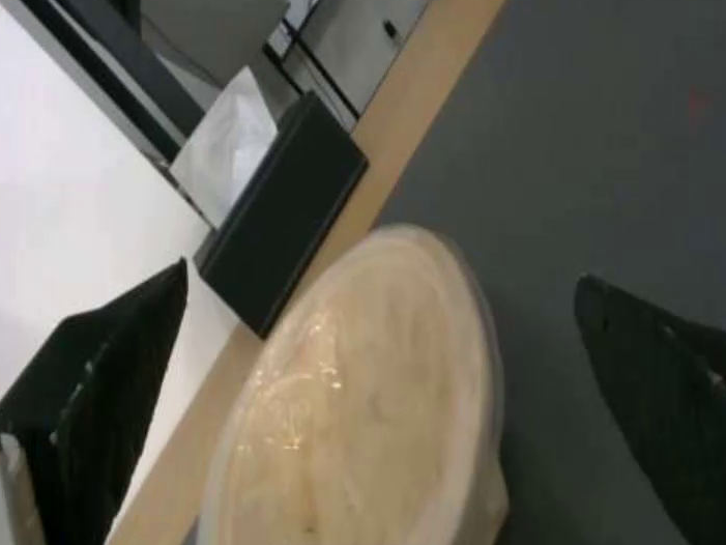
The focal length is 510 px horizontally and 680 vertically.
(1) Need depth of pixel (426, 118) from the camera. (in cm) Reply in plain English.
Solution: The camera is 50.3 cm from pixel (426, 118).
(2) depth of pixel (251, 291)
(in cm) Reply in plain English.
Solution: Somewhere near 53.0 cm.
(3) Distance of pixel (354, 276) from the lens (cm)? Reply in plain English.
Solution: Roughly 26.8 cm from the viewpoint.
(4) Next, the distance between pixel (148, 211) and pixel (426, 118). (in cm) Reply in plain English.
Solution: About 36.9 cm apart.
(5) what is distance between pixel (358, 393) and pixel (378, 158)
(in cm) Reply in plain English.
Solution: 32.8 cm
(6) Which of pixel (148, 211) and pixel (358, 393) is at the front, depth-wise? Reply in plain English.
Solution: Pixel (358, 393) is nearer.
